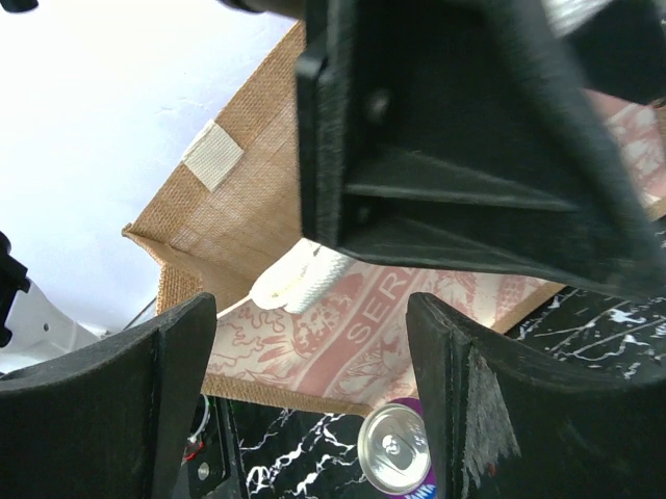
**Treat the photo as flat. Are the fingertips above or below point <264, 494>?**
above

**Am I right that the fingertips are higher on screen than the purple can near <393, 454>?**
yes

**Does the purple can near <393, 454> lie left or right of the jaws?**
right

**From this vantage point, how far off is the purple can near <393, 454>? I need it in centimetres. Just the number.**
26.0

